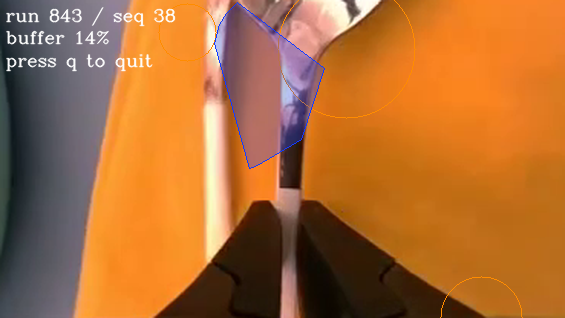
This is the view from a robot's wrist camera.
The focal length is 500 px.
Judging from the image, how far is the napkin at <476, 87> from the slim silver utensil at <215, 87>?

About 5.3 cm.

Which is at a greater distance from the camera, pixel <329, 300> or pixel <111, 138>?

Pixel <111, 138>.

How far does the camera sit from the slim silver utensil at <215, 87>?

About 11.0 cm.

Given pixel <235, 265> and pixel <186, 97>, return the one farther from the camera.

Pixel <186, 97>.

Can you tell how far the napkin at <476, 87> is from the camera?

About 9.4 cm.

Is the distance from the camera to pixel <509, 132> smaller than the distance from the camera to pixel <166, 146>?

Yes.

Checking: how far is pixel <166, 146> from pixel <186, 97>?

About 1.4 cm.

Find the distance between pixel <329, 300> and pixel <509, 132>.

About 4.6 cm.

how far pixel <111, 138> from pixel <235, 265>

About 7.1 cm.

